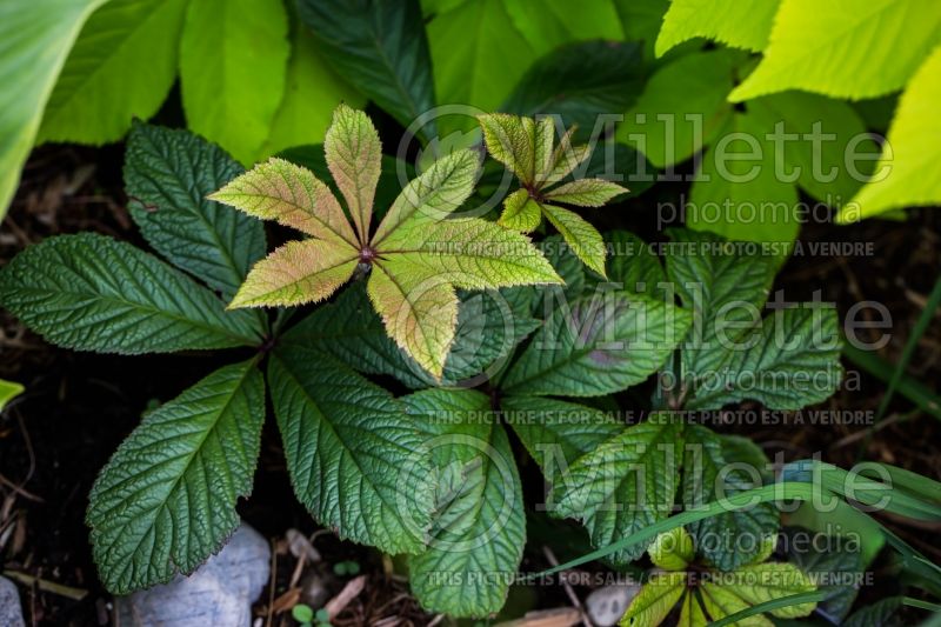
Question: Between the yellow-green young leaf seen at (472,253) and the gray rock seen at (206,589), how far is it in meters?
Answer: Taking depth into account, the gray rock seen at (206,589) and the yellow-green young leaf seen at (472,253) are 0.328 meters apart.

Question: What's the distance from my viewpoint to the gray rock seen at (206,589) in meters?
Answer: Measured from the camera, the gray rock seen at (206,589) is 0.902 meters away.

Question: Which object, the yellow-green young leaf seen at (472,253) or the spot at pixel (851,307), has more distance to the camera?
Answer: Between the spot at pixel (851,307) and the yellow-green young leaf seen at (472,253), the one that lies farther from the camera is the spot at pixel (851,307).

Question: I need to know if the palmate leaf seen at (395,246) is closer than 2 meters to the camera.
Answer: yep

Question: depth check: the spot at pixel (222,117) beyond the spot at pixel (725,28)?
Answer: yep

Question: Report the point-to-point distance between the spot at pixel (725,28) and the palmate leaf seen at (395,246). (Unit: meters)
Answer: In the real scene, the spot at pixel (725,28) and the palmate leaf seen at (395,246) are separated by 0.252 meters, point to point.

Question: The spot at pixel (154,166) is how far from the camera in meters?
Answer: Seen from the camera, the spot at pixel (154,166) lies at a depth of 0.874 meters.

